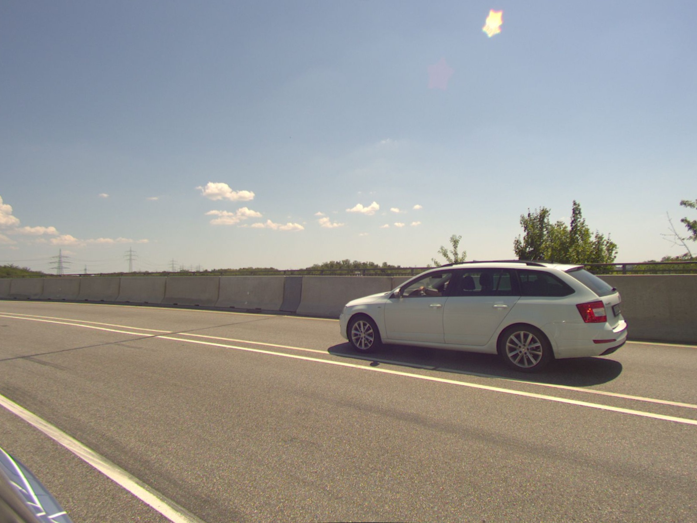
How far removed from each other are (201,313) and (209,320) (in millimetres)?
2625

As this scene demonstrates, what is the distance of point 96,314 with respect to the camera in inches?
631

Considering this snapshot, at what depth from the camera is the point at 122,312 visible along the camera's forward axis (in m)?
16.2

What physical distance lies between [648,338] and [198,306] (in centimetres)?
1510

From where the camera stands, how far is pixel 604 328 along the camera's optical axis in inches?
203

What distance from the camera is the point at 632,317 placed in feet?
16.0

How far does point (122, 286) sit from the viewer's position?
20390mm

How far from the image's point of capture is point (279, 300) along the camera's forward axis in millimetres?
14381

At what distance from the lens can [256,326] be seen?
11.1 m

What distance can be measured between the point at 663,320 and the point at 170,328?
33.4 ft

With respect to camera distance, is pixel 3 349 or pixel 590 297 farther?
pixel 3 349

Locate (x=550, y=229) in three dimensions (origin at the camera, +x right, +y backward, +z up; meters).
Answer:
(7.00, -14.71, 1.08)

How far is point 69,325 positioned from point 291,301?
20.4 feet

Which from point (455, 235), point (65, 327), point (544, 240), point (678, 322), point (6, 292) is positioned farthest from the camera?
point (6, 292)

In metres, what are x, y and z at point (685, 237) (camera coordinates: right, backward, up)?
(9.13, -11.40, 0.62)

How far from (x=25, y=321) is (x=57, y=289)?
35.6 feet

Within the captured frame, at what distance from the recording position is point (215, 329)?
35.2 feet

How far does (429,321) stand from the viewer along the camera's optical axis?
255 inches

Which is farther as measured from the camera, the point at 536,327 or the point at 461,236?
the point at 461,236

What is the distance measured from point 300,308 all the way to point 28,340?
669 centimetres

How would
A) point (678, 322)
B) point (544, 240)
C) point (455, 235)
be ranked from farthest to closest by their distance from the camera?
1. point (455, 235)
2. point (544, 240)
3. point (678, 322)

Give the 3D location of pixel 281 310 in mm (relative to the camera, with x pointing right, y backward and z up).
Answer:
(-2159, -14164, -1548)

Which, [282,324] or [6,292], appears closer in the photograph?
[282,324]
